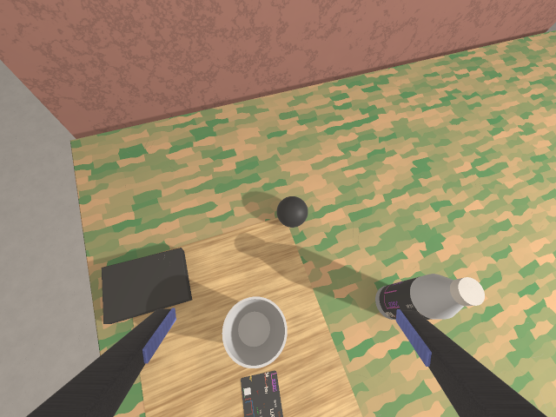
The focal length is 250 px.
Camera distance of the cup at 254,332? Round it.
40 cm.
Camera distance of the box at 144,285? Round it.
39 cm.
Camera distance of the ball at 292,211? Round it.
43 cm.
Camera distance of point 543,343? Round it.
44 cm.
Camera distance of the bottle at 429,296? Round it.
31 cm.
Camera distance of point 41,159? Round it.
145 cm.
